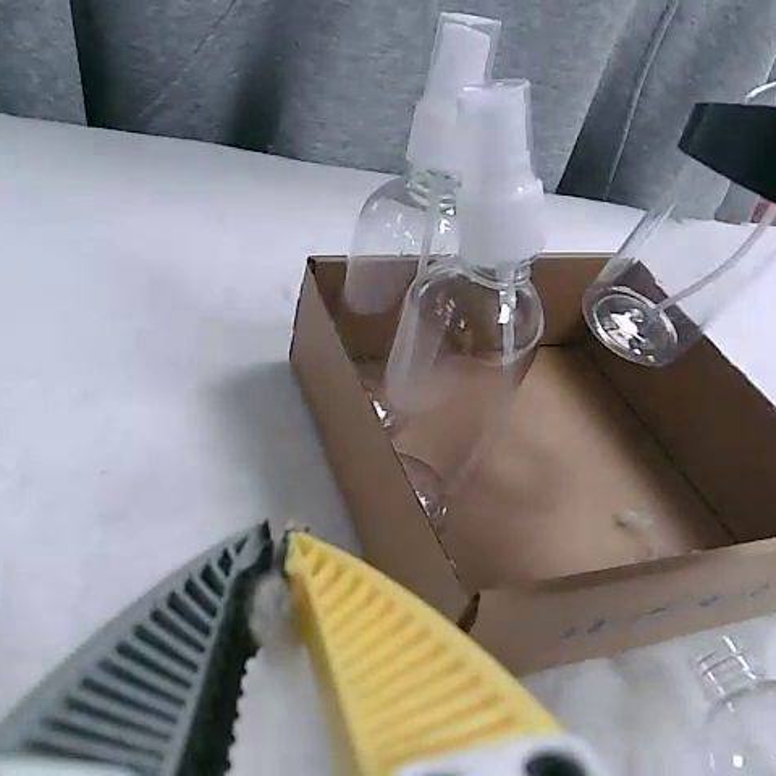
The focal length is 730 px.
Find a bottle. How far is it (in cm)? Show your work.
Pixel: (472, 322)
Endpoints: (411, 286), (544, 322)
Size in pixels = √((544 - 411)² + (322 - 286)²) = 138 px
True size ≈ 4.1 cm
Distance = focal length × true size / size in pixels = 730 × 4.1 / 138 = 21.7 cm
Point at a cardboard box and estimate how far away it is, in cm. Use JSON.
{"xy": [647, 505], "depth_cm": 29.9}
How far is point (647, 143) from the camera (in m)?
0.523
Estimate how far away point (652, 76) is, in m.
0.501
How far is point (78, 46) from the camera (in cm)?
45.2
